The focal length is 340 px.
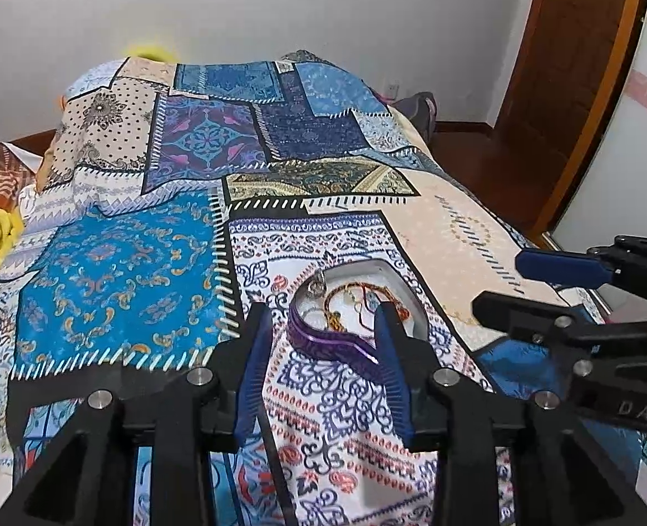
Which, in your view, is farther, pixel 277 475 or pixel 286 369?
pixel 286 369

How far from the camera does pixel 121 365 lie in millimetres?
211

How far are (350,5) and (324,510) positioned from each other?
1701 mm

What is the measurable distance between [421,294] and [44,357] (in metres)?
0.340

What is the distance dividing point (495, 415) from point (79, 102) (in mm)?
749

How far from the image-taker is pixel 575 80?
127.6 centimetres

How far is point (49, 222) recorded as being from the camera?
1.256ft

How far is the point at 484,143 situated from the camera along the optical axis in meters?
1.993

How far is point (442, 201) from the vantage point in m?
0.433

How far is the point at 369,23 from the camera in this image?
132.9 centimetres

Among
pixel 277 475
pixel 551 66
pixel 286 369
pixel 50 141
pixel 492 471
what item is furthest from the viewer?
pixel 551 66

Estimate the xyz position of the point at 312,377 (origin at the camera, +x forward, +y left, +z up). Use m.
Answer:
(0.234, 0.007, -0.081)

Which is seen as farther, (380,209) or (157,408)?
(380,209)

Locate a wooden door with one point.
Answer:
(584,7)

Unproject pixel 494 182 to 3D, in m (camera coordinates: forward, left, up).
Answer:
(1.683, -0.947, 0.423)

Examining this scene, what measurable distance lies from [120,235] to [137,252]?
0.051 metres

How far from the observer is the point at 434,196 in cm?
44.0

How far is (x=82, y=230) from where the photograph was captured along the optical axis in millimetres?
333
